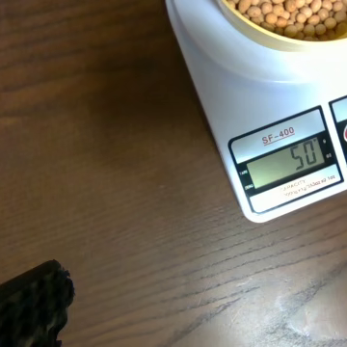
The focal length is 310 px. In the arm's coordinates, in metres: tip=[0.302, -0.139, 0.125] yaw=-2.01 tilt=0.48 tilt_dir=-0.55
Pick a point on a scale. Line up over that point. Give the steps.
Scale: pixel (228, 82)
Where the gripper would land: (207, 223)
Offset right in the picture ≈ 0.011 m
Offset up in the picture ≈ 0.096 m
Picture right, in the arm's axes = (cos(yaw), sin(yaw)) = (cos(-2.01), sin(-2.01)) = (-0.425, -0.905)
Picture up, in the arm's axes = (-sin(yaw), cos(yaw)) = (0.905, -0.425)
Move = offset right × picture right + offset up × picture up = 0.011 × (-0.425, -0.905) + 0.096 × (0.905, -0.425) = (0.082, -0.051) m
New position = tip + move = (0.302, -0.139) + (0.082, -0.051) = (0.384, -0.190) m
Distance to move = √(0.082² + (-0.051)²) = 0.097 m
Lined up to begin with (within 0.02 m)? 0.097 ≥ 0.02, so no
